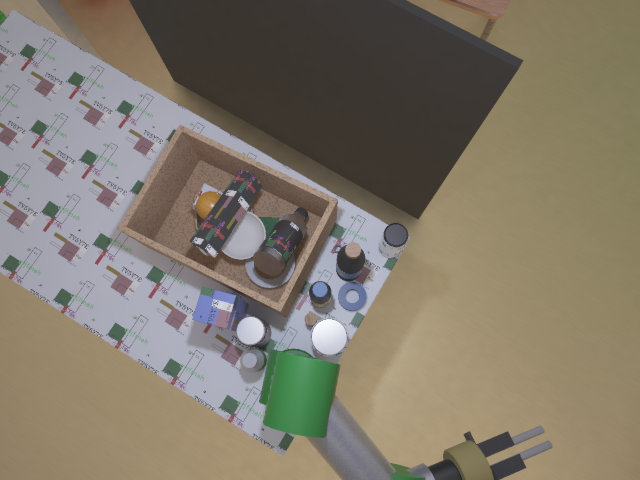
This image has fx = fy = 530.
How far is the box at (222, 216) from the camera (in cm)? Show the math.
Real span ~ 19.8 cm
Endpoints: (200, 251), (252, 173)
Span in pixels = sqrt((252 - 200)**2 + (251 - 173)**2) = 94 px
Depth = focal length * real span / span in pixels = 530 * 19.8 / 94 = 111.6 cm
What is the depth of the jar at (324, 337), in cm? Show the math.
Real span ~ 8.0 cm
Endpoints: (310, 337), (348, 337)
Span in pixels = 348 - 310 = 38 px
Depth = focal length * real span / span in pixels = 530 * 8.0 / 38 = 111.6 cm
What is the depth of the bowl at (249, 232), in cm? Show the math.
Real span ~ 10.2 cm
Endpoints: (233, 257), (259, 219)
Span in pixels = sqrt((259 - 233)**2 + (257 - 219)**2) = 46 px
Depth = focal length * real span / span in pixels = 530 * 10.2 / 46 = 117.5 cm
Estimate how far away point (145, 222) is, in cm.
118.5
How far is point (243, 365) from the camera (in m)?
1.123
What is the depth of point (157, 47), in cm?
207.6
